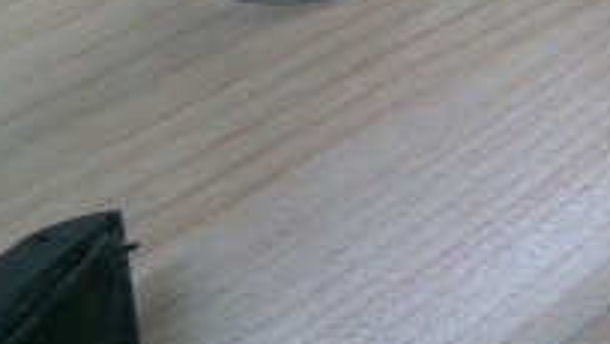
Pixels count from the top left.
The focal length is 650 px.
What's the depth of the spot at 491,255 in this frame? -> Somewhere near 3.9 inches.
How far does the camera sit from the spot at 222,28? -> Roughly 5.0 inches.
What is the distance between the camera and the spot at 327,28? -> The spot at 327,28 sits about 4.9 inches away.
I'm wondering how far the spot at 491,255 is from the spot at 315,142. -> 1.4 inches
